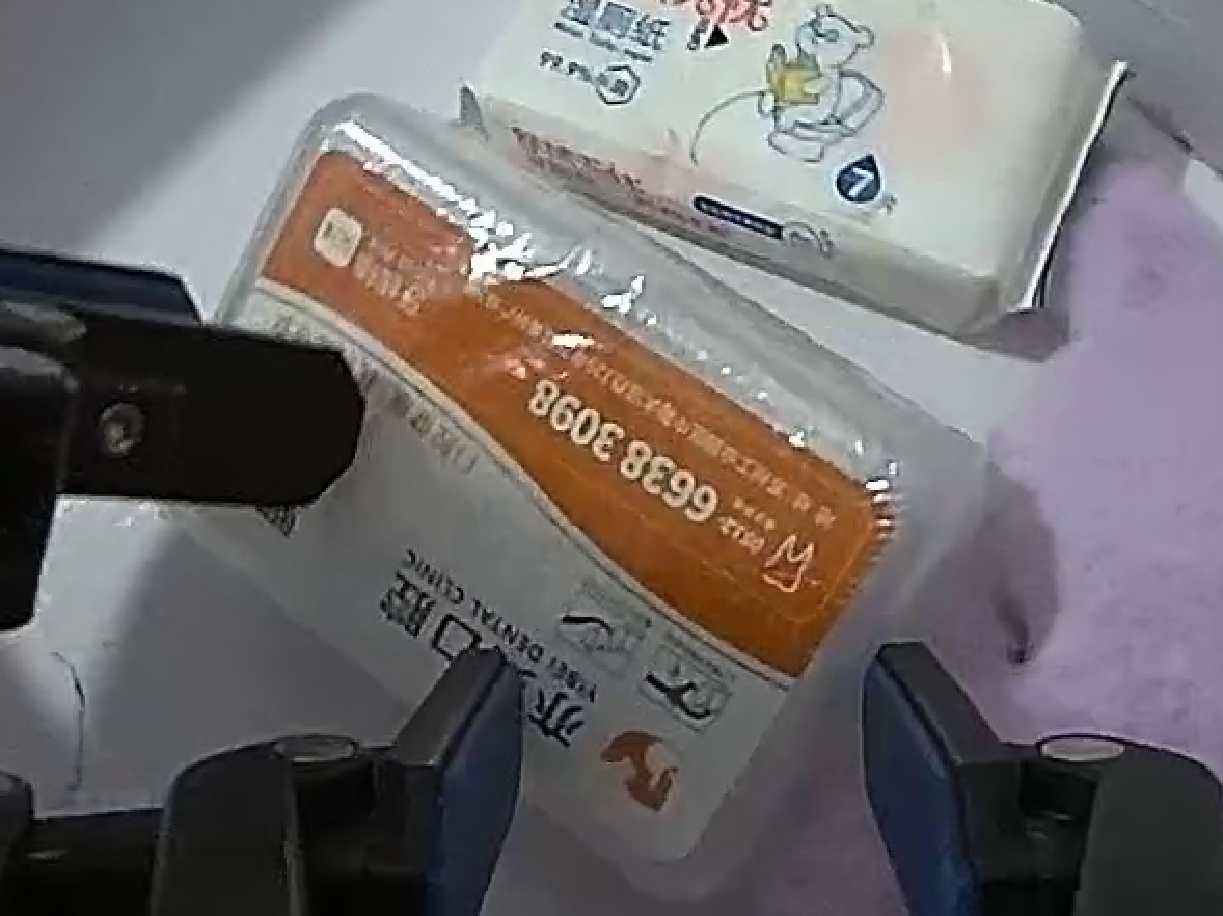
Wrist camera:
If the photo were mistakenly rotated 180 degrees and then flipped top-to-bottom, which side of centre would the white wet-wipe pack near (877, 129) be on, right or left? left
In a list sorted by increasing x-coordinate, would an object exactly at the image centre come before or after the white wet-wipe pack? before
